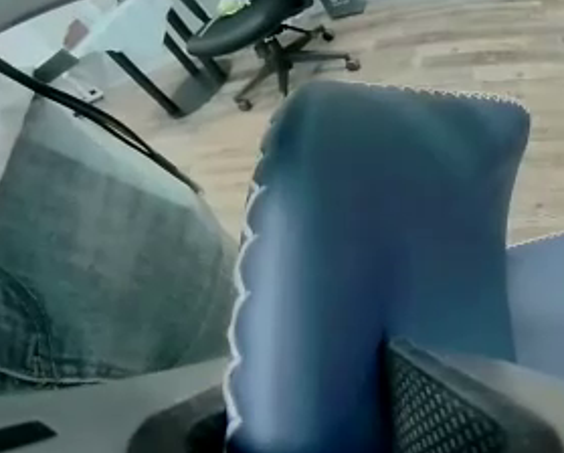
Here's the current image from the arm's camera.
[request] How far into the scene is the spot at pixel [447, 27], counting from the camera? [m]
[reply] 1.134 meters
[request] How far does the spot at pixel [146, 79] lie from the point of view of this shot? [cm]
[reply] 177.7 centimeters
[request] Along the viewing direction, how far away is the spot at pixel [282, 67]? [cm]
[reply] 136.1 centimeters
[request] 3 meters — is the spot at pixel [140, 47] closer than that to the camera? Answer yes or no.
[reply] Yes
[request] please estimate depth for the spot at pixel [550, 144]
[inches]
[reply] 28.0 inches
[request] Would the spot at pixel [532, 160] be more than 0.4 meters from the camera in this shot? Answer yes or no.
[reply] Yes
